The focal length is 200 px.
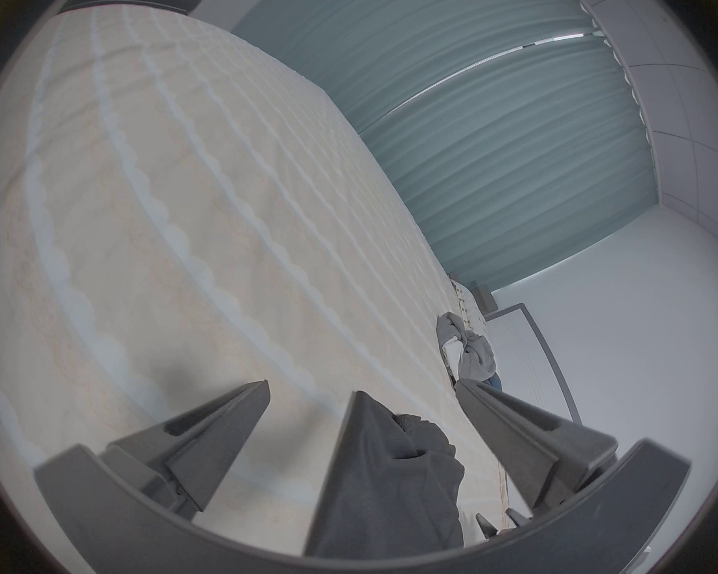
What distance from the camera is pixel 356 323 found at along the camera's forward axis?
242 millimetres

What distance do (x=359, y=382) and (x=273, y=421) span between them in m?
0.10

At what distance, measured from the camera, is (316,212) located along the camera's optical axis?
0.27m

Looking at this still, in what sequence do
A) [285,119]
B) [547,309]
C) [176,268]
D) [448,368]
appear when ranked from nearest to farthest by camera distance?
[176,268], [285,119], [448,368], [547,309]

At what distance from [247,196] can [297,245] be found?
0.07m

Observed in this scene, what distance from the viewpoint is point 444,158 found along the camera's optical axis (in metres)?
1.21

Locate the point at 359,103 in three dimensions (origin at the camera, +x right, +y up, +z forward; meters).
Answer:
(-0.002, 1.261, 1.108)

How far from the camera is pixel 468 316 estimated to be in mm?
1104

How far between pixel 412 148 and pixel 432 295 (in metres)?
1.14

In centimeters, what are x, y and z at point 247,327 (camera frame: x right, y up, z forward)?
(-7.9, -2.9, 13.2)

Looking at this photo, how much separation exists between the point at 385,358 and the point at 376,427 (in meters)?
0.10

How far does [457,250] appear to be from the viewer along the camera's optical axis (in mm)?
1587

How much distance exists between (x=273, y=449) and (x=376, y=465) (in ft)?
0.34

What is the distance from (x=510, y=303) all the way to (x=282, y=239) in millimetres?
1860

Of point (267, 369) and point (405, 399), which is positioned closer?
point (267, 369)

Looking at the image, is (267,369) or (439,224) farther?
(439,224)

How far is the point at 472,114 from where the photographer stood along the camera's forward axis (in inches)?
38.80

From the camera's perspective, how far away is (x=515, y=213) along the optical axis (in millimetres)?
1273

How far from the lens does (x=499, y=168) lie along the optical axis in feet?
3.73

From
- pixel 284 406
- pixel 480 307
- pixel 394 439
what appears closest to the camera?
pixel 284 406

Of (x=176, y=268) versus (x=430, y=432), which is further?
(x=430, y=432)

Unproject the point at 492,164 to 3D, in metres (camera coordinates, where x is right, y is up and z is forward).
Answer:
(0.934, 0.859, 1.141)

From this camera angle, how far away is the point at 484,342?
1.755ft
